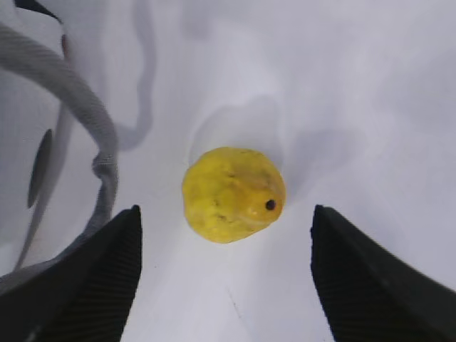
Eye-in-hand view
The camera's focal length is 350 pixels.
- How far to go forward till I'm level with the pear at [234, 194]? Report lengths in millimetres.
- 98 millimetres
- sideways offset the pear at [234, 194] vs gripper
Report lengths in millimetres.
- right: 7 millimetres
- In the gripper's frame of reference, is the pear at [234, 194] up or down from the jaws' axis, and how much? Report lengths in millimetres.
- down: 43 millimetres
